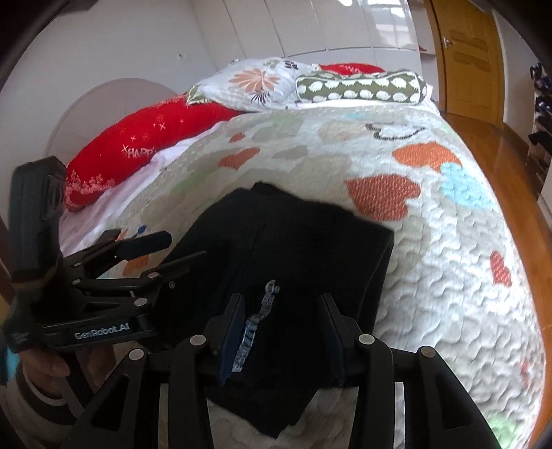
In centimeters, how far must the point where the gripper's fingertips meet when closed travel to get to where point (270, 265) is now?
3.2

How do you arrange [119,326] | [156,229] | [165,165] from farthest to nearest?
[165,165]
[156,229]
[119,326]

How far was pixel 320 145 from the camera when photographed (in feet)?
1.137

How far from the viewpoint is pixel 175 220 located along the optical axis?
31.8cm

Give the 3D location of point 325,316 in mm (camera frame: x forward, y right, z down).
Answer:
(98, 23, 35)

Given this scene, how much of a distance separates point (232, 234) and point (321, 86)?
1.966 ft

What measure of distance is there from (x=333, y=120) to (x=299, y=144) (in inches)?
5.07

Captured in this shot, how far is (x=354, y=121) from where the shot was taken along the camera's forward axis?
384mm

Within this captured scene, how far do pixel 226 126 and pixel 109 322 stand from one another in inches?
26.77

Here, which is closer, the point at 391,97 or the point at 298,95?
the point at 391,97

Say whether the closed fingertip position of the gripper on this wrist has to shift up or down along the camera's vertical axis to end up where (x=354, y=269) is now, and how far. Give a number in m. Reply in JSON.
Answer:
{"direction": "up", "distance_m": 0.021}

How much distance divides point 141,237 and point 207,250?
72mm

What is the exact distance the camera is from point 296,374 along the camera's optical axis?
11.4 centimetres

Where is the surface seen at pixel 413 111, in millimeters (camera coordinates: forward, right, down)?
(367, 336, -328)

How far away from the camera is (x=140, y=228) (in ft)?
1.132

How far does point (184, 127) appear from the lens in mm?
677

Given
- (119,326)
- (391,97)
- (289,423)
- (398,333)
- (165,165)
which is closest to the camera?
(119,326)

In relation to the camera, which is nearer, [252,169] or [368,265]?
[368,265]

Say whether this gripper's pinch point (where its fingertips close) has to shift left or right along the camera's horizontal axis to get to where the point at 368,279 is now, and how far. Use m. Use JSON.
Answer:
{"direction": "right", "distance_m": 0.055}

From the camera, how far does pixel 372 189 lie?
8.99 inches

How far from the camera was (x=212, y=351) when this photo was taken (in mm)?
71

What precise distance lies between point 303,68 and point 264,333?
967 millimetres

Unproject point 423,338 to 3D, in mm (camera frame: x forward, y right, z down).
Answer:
(117, 106, 68)

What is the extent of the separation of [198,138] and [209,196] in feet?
1.424

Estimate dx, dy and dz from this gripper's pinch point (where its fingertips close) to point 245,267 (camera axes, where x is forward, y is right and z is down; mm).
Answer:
(30, -25, -20)

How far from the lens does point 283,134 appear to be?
0.424m

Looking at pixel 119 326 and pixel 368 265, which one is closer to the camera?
pixel 119 326
